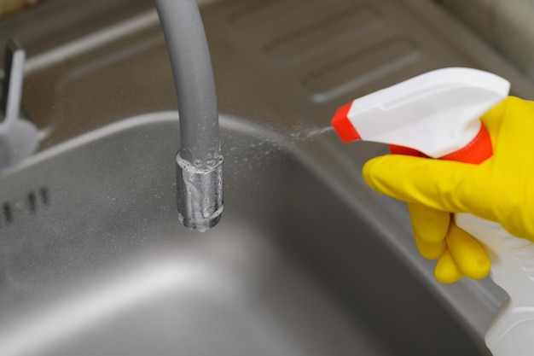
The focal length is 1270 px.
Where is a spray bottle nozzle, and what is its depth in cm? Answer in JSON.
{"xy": [427, 114], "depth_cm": 68.6}
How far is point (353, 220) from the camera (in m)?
0.917
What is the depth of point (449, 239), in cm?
75.3
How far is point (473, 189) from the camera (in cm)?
68.3
